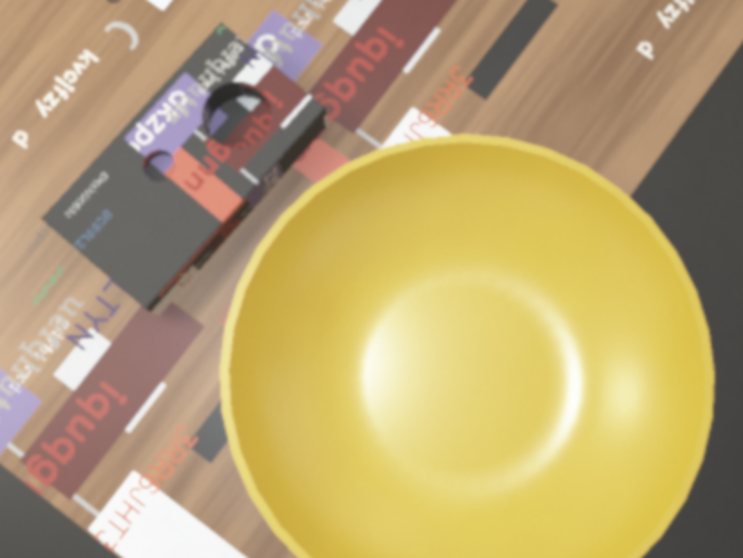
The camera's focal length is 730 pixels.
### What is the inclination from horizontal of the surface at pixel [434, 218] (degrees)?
33°

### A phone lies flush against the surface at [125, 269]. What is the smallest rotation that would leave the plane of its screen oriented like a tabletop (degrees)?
0°

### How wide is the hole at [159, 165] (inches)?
0.5 inches

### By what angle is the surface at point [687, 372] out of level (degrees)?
59°

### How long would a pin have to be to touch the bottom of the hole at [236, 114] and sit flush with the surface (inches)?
0.6 inches

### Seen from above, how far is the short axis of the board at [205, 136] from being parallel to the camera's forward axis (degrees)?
50°

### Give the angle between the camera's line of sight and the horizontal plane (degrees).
79°

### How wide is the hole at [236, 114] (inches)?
1.1 inches

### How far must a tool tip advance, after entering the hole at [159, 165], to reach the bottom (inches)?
0.2 inches

